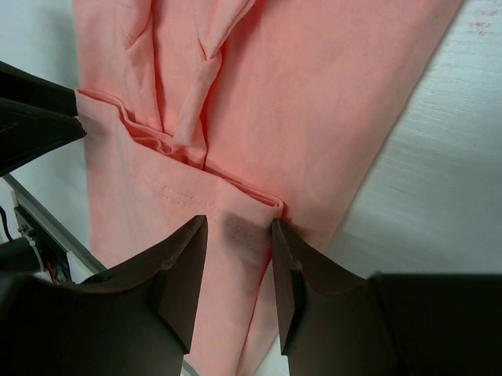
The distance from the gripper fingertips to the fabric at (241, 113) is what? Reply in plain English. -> Straight-line range from the fingertips to the fabric at (241, 113): 5.7 cm.
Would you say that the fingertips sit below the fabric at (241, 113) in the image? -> Yes.
